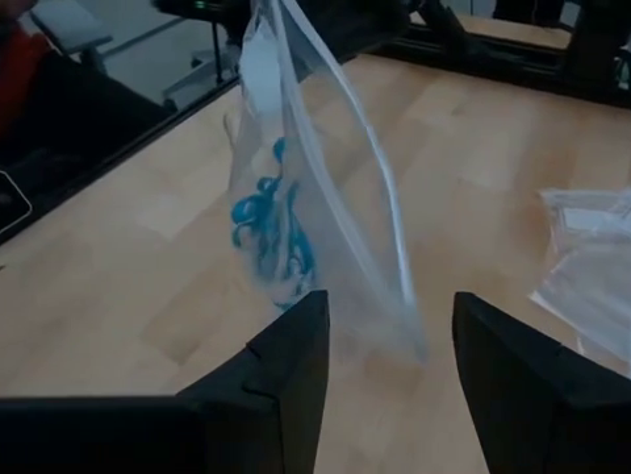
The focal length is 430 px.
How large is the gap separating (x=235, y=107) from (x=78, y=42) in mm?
224

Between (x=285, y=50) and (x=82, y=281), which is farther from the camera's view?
(x=82, y=281)

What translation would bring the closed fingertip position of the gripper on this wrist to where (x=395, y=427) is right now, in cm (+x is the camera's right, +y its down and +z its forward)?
(2.5, 8.4, 12.0)

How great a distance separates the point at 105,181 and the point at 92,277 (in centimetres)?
11.9

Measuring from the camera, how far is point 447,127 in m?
0.424

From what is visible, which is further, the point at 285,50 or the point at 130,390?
the point at 130,390

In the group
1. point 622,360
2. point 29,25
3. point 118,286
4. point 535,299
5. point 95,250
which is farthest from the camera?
point 29,25

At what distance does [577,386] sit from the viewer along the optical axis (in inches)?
2.28

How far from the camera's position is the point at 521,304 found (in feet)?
0.894

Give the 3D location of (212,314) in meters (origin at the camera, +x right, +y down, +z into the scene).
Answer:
(-0.068, 0.051, 0.291)

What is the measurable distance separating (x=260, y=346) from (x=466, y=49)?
20.05 inches

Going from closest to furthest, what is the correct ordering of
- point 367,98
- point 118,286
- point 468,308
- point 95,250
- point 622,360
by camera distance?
point 468,308 → point 622,360 → point 118,286 → point 95,250 → point 367,98

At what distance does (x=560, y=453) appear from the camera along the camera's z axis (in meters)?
0.057

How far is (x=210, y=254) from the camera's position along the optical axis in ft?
1.080

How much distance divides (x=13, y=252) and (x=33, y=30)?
31.7cm

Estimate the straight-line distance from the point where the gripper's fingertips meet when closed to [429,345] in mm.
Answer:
168

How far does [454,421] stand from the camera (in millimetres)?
226

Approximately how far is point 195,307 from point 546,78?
0.432 metres

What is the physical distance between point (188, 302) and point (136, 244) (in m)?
0.079

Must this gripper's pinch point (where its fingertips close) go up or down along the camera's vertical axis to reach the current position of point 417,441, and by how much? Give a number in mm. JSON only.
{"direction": "down", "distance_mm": 89}

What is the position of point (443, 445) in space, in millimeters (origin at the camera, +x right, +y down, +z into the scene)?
(67, 109, 219)

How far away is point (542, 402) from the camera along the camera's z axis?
0.202ft

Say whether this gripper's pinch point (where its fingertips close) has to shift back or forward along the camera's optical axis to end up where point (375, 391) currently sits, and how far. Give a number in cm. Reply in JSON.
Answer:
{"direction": "forward", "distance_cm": 13.5}

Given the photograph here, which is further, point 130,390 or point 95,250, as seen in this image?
point 95,250

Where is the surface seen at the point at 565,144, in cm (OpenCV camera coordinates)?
(23.8, -8.8, 38.9)

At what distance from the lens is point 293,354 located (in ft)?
0.238

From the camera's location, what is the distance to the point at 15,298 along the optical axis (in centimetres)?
31.7
